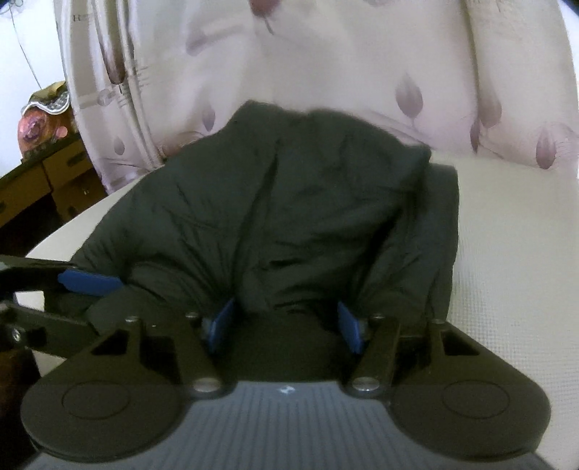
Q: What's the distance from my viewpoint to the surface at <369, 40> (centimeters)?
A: The camera is 37.1 cm from the surface at <369, 40>.
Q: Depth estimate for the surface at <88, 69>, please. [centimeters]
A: Depth: 67.2 cm.
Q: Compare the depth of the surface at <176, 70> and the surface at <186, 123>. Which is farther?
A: Looks like the surface at <186, 123>.
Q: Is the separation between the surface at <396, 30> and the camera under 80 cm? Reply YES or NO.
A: YES
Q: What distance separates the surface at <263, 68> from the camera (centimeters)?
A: 49.9 cm, roughly.
